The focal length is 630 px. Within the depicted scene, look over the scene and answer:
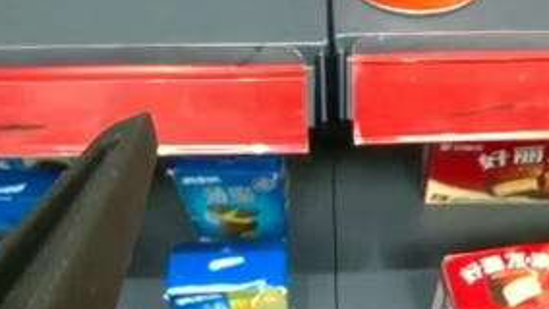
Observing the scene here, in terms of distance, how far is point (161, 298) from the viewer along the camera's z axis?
61.5cm

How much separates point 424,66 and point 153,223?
46.3cm

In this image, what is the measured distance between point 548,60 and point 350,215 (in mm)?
423

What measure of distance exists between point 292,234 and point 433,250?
14.5 cm

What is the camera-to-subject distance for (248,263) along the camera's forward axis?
501 mm

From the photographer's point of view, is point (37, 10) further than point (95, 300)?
Yes

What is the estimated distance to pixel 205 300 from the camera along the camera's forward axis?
0.507 metres

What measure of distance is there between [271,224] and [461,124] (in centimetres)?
34.8

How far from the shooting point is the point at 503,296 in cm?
49.3

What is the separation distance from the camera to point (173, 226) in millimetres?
660

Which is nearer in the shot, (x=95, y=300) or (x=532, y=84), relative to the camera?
(x=95, y=300)

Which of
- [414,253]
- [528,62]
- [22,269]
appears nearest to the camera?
[22,269]

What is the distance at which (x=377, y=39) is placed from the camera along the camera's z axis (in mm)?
261

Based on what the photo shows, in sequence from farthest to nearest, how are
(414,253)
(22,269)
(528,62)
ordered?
(414,253) → (528,62) → (22,269)

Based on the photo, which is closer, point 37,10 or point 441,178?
point 37,10

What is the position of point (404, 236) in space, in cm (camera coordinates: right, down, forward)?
(13.5, 8.5, 63.7)

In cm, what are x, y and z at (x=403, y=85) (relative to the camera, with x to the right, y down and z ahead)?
(5.4, -2.9, 26.1)

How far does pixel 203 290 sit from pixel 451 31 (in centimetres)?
31.4

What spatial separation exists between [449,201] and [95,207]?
1.950 ft

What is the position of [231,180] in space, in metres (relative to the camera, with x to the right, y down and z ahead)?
(-0.036, 0.023, 0.561)

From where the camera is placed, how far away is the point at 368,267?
0.622 m

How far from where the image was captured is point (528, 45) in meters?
0.253

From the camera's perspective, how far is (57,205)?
0.322 feet
